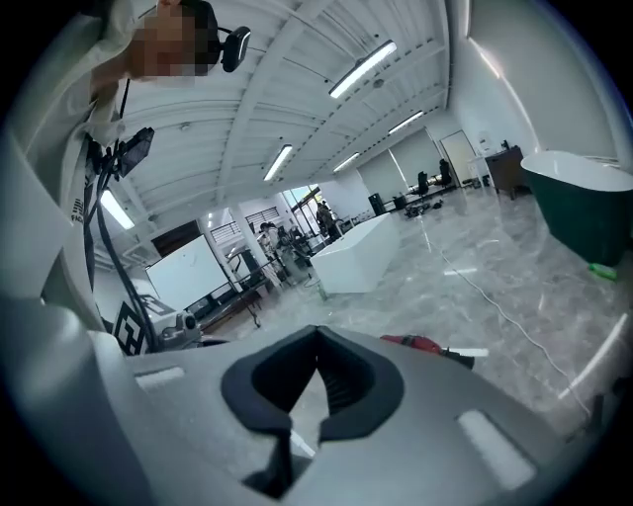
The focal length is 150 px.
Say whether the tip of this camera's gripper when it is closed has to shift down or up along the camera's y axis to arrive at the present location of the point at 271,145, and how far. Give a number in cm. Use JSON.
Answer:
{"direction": "up", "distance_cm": 234.4}

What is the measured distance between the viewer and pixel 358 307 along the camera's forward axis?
4.796 ft

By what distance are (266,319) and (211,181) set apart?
310.5cm

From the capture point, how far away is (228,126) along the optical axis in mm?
1680

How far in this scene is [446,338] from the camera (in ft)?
2.131

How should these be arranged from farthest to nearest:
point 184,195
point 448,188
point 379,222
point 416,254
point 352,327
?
point 448,188
point 184,195
point 379,222
point 416,254
point 352,327

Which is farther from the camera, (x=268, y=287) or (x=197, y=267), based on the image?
(x=268, y=287)

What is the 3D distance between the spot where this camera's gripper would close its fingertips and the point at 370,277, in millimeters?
1659

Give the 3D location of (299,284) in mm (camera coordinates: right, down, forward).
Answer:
(-426, 718, 3253)

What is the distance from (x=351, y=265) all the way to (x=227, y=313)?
10.874 ft

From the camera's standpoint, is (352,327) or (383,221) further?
(383,221)

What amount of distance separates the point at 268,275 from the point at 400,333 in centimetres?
375.1

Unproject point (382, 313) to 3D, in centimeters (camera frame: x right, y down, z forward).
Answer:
(56.0, 54.3, 119.2)

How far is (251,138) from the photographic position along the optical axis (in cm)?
224.4

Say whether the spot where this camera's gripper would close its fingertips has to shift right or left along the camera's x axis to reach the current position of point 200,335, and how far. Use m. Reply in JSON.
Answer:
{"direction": "left", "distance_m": 0.162}

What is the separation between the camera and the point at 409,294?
1.223 metres

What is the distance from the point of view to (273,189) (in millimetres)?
4628

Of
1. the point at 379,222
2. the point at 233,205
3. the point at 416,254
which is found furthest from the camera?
the point at 233,205

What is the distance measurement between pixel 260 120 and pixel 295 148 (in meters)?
1.499

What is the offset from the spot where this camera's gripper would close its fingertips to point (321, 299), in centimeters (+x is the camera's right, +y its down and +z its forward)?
(5.8, 62.3, 192.8)

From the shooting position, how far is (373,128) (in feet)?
12.525

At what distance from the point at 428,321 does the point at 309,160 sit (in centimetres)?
494.2

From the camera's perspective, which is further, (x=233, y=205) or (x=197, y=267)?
(x=233, y=205)

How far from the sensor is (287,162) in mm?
3803

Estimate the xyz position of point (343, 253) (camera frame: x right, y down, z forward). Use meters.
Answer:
(0.278, 0.017, 1.612)

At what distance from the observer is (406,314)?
3.381ft

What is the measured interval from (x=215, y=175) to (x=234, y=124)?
1.376 m
